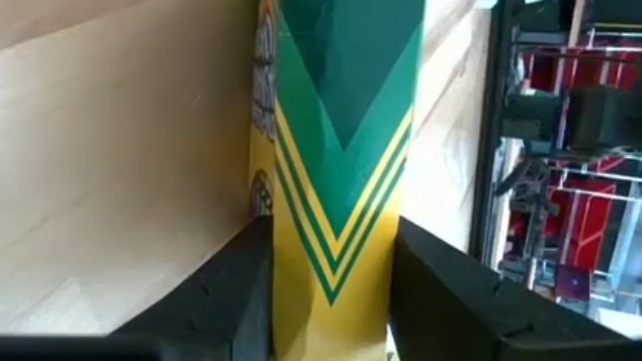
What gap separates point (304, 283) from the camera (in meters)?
0.092

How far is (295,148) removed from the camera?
8.9 cm

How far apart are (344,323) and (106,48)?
0.069 meters

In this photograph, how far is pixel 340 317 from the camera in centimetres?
9.3

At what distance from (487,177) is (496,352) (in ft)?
2.112

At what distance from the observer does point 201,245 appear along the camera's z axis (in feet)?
0.443

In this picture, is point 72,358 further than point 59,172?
No

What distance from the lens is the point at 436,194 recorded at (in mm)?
432

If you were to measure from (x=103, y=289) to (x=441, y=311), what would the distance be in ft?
0.233

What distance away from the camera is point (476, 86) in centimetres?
54.7

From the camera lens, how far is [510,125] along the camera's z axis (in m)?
0.645

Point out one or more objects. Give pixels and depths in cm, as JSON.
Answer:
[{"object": "crayon box", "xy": [344, 100], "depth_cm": 8.7}]

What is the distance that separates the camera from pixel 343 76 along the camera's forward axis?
8.6 cm

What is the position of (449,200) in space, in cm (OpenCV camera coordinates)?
(12.4, 1.9, 50.1)

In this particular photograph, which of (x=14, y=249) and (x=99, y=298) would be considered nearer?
(x=14, y=249)

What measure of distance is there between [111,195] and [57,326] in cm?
2.7

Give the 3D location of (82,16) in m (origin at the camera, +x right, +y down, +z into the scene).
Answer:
(-0.044, -0.030, 0.086)

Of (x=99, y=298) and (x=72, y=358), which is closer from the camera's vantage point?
(x=72, y=358)
